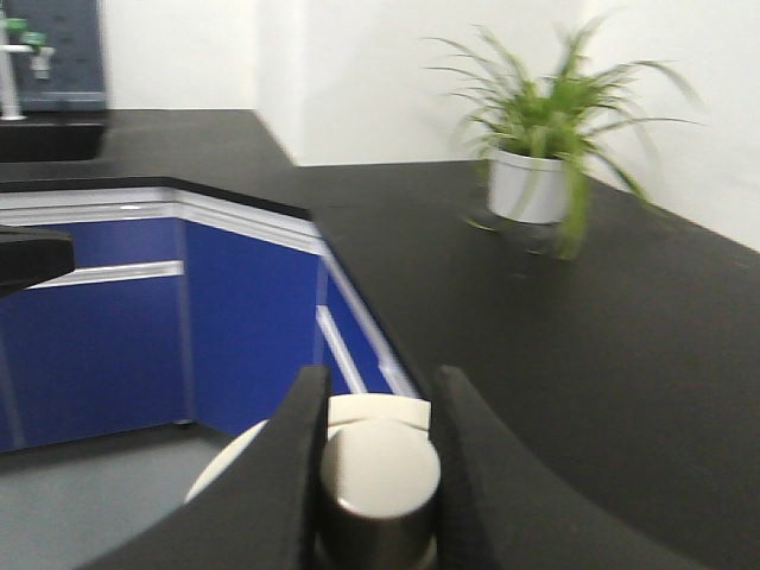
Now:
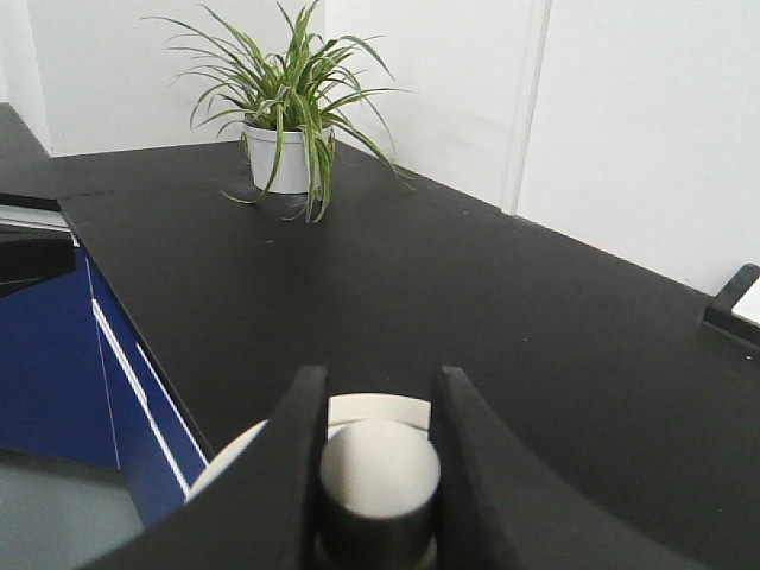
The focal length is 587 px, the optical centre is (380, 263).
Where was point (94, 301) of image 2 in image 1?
[321, 307]
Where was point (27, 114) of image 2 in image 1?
[277, 122]
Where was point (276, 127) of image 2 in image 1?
[530, 153]
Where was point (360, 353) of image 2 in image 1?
[655, 435]
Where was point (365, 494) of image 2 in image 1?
moved
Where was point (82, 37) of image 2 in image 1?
[343, 53]
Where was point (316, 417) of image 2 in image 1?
on the gripper
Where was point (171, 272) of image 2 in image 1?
[426, 300]
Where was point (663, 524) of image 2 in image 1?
out of view
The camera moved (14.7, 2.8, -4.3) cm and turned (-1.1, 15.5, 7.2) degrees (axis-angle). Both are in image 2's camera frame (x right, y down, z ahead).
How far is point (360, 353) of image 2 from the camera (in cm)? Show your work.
Match in image 1: (655, 435)
Lens distortion: small
Corrected for the turn = (655, 435) rotated by (1.1, -15.5, -7.2) degrees = (495, 386)
Shift in x = 495 - 360 = 135 px
Pixels from centre = 495 - 380 = 115 px
Depth = (focal length * move right - pixels from centre * move ahead) / shift = (587 * 14.7 - 115 * (-4.3)) / 135 = (8628.9 - (-494.5)) / 135 = 9123.4 / 135 = 67.6 cm
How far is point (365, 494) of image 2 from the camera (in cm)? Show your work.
Match in image 1: it moved, so can't triangulate
Depth ≈ 10.5 cm
